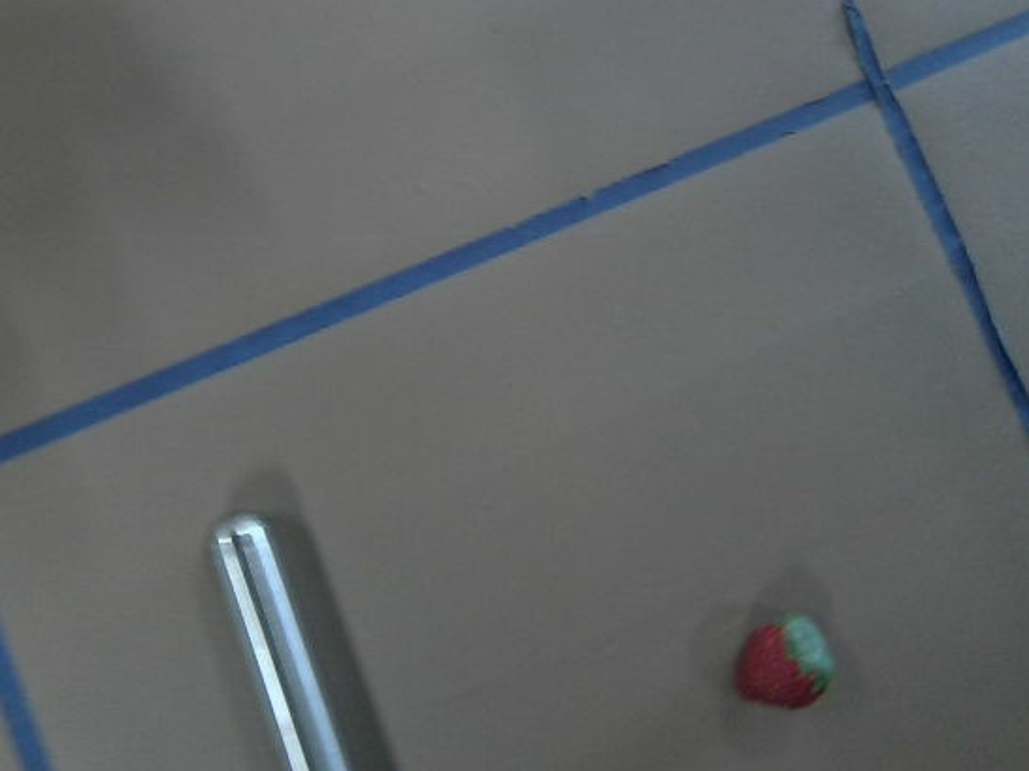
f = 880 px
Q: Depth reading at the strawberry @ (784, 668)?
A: 13.1 inches
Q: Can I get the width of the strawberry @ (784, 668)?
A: 1.3 inches
